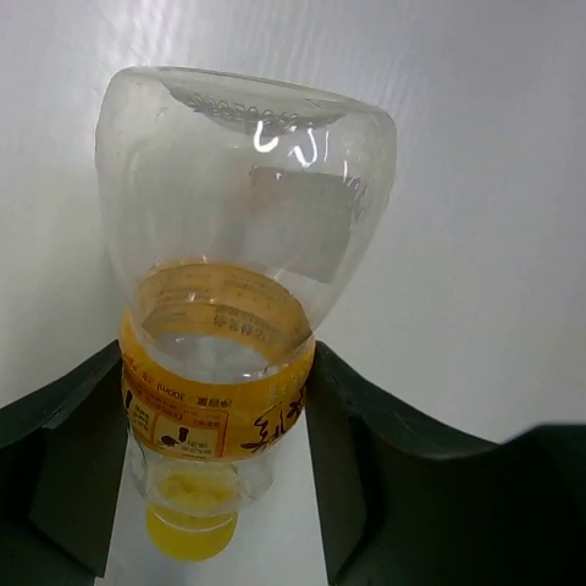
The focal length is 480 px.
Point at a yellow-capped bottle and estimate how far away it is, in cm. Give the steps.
Position in the image: (245, 186)
Edges: (165, 552), (260, 80)
Span in the image = √((260 − 165)² + (552 − 80)²) = 481 px
Physical span ≈ 17.4 cm
Distance from the camera = focal length × physical span ÷ span in the image = 480 × 17.4 ÷ 481 = 17.4 cm
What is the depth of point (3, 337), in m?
0.185
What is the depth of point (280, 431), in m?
0.124
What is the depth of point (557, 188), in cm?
22.0
